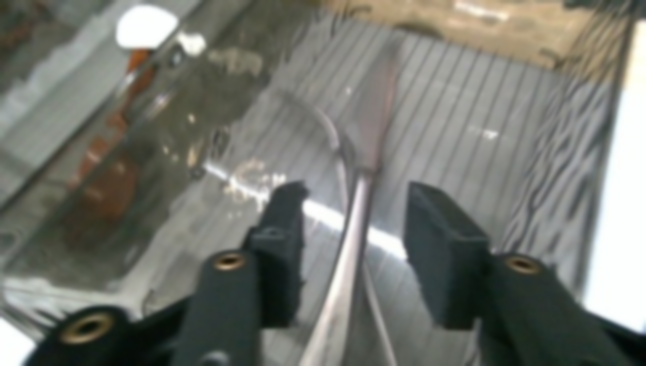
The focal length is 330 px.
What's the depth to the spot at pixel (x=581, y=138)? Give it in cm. 13.1cm
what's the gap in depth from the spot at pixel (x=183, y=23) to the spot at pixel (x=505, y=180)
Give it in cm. 3.1cm
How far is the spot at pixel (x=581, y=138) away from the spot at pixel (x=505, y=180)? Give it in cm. 5.2cm
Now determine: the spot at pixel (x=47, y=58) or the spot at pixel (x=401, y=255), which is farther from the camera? the spot at pixel (x=47, y=58)
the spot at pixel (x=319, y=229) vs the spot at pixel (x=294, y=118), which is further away the spot at pixel (x=294, y=118)
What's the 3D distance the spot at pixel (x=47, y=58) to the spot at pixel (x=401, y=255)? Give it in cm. 30.2cm
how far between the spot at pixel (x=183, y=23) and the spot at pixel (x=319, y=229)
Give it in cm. 11.8cm
